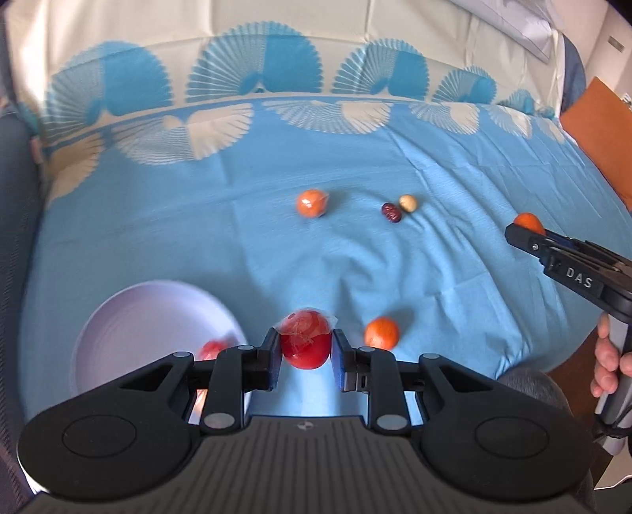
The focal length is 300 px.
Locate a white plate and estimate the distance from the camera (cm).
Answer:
(130, 316), 27.1 cm

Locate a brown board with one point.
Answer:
(604, 135)

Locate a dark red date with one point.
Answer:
(391, 212)

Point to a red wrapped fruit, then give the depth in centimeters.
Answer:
(305, 341), 13.4 centimeters

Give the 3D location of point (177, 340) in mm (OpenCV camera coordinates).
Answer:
(-132, 77, 271)

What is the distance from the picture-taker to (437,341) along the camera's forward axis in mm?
304

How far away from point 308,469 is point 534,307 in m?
0.450

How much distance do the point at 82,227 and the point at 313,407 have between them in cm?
38.7

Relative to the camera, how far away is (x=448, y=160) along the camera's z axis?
1.607ft

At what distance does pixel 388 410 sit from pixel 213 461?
43 millimetres

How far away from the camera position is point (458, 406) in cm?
6.1

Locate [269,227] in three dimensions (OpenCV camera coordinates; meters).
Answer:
(-0.048, -0.047, 0.367)

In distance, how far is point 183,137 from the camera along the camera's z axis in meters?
0.440

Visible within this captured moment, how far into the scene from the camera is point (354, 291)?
1.083 feet

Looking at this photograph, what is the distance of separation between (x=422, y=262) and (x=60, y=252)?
49.5cm

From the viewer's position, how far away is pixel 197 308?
0.932 feet

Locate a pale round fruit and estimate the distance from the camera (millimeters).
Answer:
(408, 203), 398 millimeters

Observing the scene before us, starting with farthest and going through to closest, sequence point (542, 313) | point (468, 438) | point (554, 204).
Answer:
point (554, 204), point (542, 313), point (468, 438)

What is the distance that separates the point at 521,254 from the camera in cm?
39.0

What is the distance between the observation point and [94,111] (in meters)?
0.366

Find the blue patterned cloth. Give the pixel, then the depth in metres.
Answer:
[277, 245], 0.354 metres

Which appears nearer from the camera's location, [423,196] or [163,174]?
[163,174]

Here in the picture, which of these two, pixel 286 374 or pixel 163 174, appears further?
pixel 163 174
